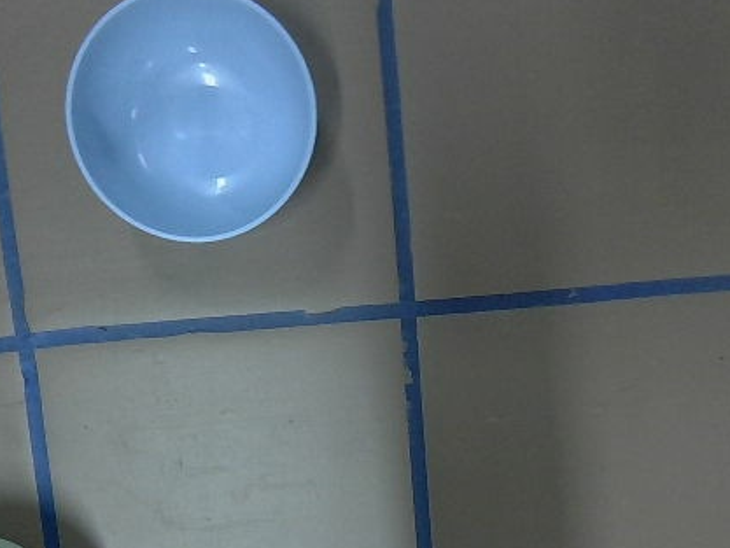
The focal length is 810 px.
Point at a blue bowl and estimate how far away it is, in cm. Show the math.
Position in the image: (188, 90)
Edges: (67, 112), (315, 112)
Size in the image = 315 - 67 = 248 px
True size ≈ 13.4 cm
Depth = focal length × true size / size in the image = 810 × 13.4 / 248 = 43.8 cm
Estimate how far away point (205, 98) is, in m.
0.477
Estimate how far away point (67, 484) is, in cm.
52.4
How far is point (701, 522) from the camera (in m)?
0.525
